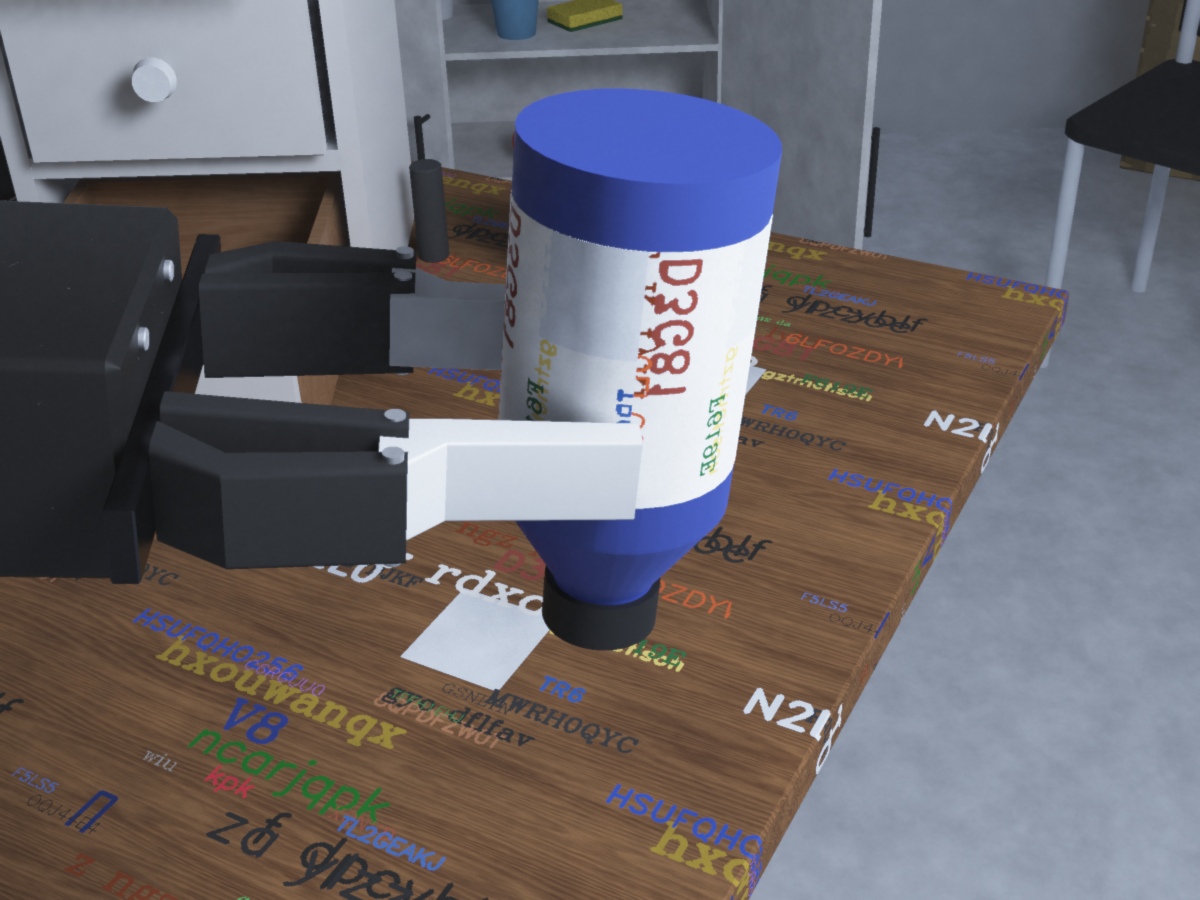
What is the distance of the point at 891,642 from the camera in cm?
208.0

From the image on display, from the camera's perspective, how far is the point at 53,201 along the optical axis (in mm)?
1045

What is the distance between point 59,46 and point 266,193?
0.178 m

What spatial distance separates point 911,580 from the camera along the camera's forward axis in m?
0.866

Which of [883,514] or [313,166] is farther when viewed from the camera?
[313,166]

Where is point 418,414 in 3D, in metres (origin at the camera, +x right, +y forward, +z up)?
(-0.124, 1.016, 0.024)

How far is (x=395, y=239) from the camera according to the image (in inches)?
45.65

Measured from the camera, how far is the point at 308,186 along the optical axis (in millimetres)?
1070

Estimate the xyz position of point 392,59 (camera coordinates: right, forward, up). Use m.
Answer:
(-0.163, 1.170, 0.307)

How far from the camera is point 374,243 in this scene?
105.2 centimetres

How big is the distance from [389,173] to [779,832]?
2.044ft

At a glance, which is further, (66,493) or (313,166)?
(313,166)

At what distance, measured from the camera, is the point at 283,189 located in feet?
3.513

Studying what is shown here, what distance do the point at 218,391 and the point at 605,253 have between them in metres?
0.612

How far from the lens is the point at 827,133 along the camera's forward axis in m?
2.096

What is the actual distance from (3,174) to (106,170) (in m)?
0.408

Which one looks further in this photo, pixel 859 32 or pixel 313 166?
pixel 859 32
